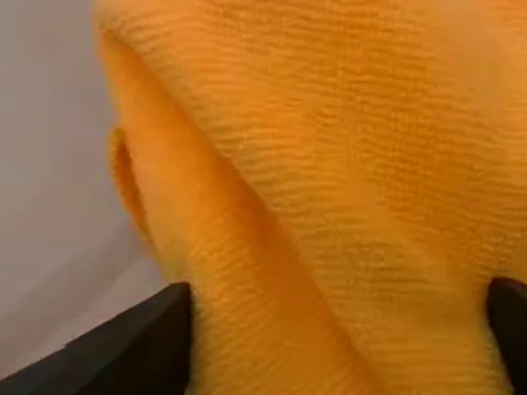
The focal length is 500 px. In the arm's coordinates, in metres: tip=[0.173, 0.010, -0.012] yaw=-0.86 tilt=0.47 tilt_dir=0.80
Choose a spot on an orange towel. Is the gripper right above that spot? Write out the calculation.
Orange towel: pixel (305, 371)
Going straight down, the gripper lands at: (338, 308)
Offset right in the image ≈ -0.008 m
Offset up in the image ≈ -0.013 m
Image right, in the arm's axes = (cos(yaw), sin(yaw)) = (cos(-0.86), sin(-0.86)) = (0.652, -0.758)
Image up, in the arm's axes = (-sin(yaw), cos(yaw)) = (0.758, 0.652)
Move = offset right × image right + offset up × image up = -0.008 × (0.652, -0.758) + (-0.013) × (0.758, 0.652) = (-0.015, -0.002) m
New position = tip + move = (0.173, 0.010) + (-0.015, -0.002) = (0.158, 0.008) m
Distance to move = √((-0.015)² + (-0.002)²) = 0.015 m
Lined up (within 0.02 m)? 0.015 < 0.02, so yes
